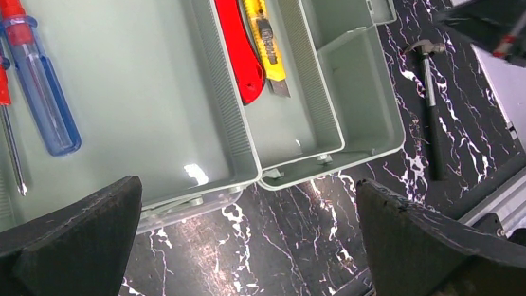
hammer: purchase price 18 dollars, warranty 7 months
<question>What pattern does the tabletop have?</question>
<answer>Dark marble with pale veins</answer>
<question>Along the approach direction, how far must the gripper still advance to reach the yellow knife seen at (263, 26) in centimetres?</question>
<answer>25.9 centimetres</answer>
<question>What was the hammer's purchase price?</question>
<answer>18 dollars</answer>
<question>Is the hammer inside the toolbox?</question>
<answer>No, it's outside it.</answer>
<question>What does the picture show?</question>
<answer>An open grey-green toolbox with a few hand tools in it sits on a dark marbled surface, with a hammer lying beside it and black gripper fingers at the edges.</answer>
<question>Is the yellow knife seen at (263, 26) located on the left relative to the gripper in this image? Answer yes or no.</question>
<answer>no</answer>
